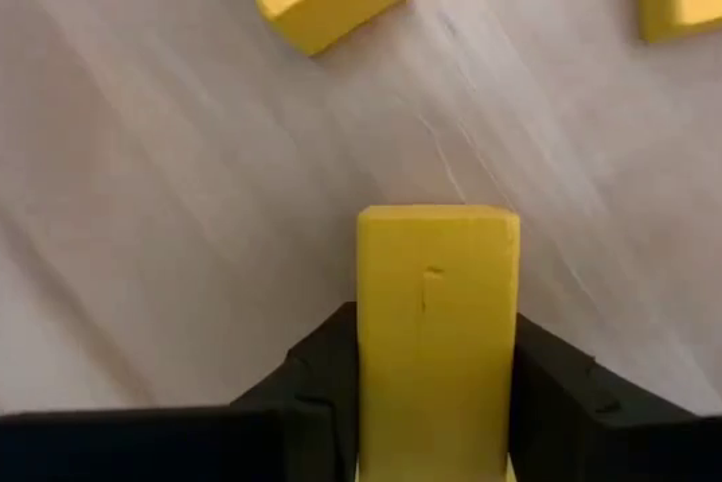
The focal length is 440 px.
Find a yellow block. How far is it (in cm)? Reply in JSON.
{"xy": [437, 249], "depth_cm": 7.8}
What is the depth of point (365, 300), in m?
0.080
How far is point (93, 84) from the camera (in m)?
0.115
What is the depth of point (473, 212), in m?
0.083
